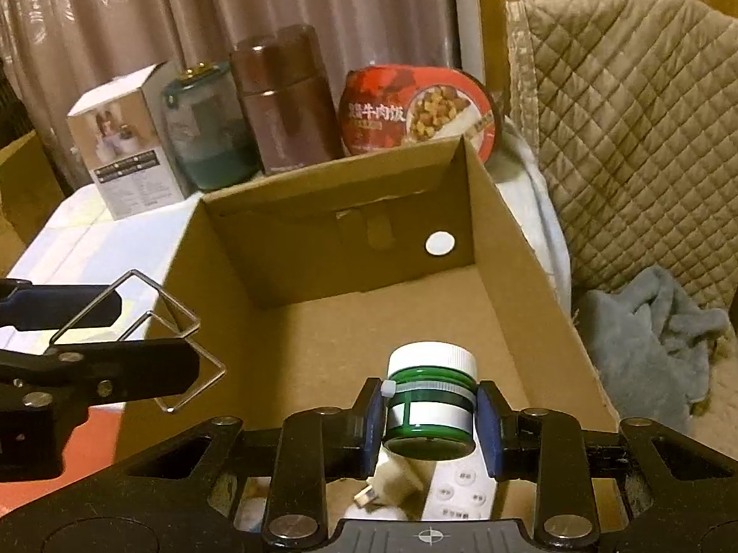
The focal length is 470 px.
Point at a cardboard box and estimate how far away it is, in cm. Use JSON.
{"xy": [116, 122], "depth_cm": 49.2}
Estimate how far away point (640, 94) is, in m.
0.52
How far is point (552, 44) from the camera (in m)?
0.49
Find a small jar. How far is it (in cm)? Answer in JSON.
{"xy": [432, 404], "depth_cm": 12.4}
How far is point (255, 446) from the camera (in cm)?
8.5
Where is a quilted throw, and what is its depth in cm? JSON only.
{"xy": [648, 105], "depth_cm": 52.8}
